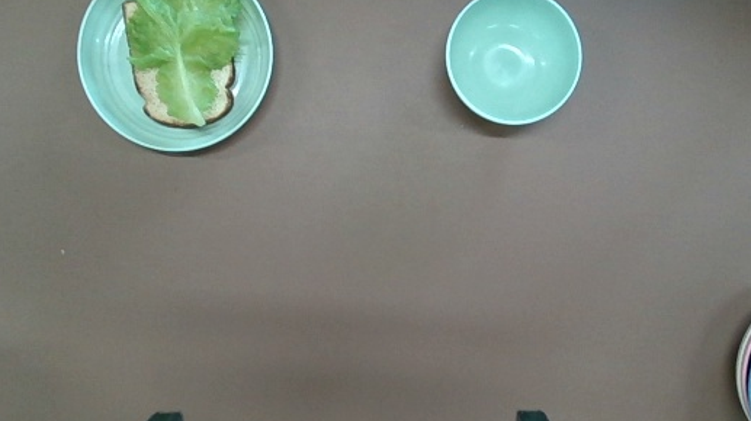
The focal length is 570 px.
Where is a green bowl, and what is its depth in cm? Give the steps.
Pixel: (513, 44)
Edge pixels: (446, 55), (581, 55)
Size in the image = 581 - 446 = 135 px
Physical size: about 13.4 cm
Distance from the camera = focal length * physical size / size in the image = 570 * 13.4 / 135 = 56.6 cm
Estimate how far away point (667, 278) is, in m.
0.610
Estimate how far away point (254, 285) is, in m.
0.602
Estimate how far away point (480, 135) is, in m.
0.602
